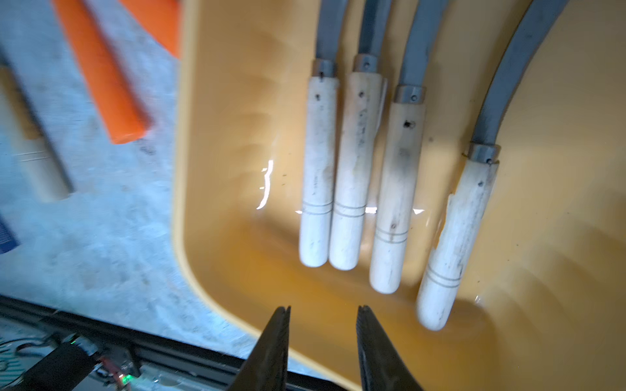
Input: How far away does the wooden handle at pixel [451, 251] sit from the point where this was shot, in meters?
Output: 0.149 m
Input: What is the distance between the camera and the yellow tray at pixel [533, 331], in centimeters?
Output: 14.8 cm
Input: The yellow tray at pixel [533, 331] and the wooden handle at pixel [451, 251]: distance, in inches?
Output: 2.9 in
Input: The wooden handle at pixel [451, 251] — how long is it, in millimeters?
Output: 125 mm
